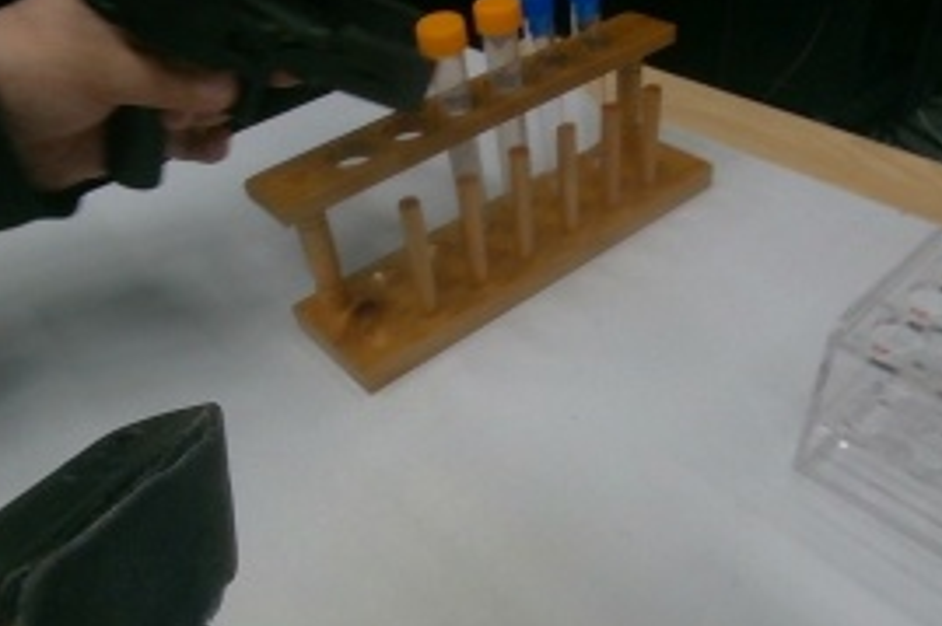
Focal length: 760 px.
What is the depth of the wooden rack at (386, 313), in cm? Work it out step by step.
Physical span: about 19.3 cm
Edge pixels: (316, 282), (658, 128)
Span in the image = sqrt((658 - 316)^2 + (282 - 128)^2) = 375 px
Depth = focal length * physical span / span in the image = 760 * 19.3 / 375 = 39.1 cm
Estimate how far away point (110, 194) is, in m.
0.50
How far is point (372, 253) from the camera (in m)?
0.43
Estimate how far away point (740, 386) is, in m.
0.33
